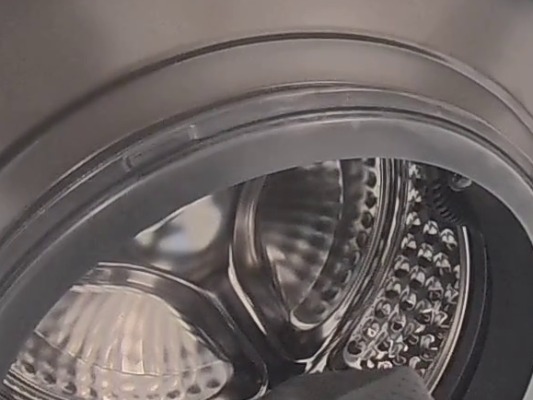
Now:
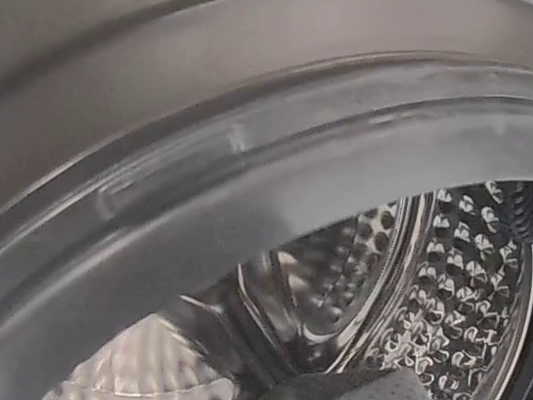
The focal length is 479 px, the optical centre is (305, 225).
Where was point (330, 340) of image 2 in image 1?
[315, 328]
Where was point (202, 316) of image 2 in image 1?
[199, 300]
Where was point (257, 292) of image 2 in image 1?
[248, 283]
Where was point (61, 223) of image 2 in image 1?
[105, 170]
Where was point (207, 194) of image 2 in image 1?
[175, 157]
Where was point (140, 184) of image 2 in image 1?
[143, 152]
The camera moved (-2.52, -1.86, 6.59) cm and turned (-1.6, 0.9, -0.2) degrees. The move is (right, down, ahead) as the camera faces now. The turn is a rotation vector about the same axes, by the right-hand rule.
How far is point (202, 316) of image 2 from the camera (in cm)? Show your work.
Same point in image 1: (199, 300)
Lens distortion: small
Corrected for the turn = (199, 300) rotated by (1.6, -0.9, 0.2) degrees = (191, 286)
Disparity in y = 286 - 316 = -30 px
Pixels from centre = 286 - 225 = 61 px
Depth = (focal length · move down - pixels from centre · move ahead) / disparity = (479 · (-1.86) - 61 · 6.59) / (-30) = (-890.94 - 401.99) / (-30) = -1292.93 / (-30) = 43.1 cm
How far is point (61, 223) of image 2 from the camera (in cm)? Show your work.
Same point in image 1: (105, 170)
Lens distortion: too large to triangulate
Depth by eye ≈ 5.8 cm
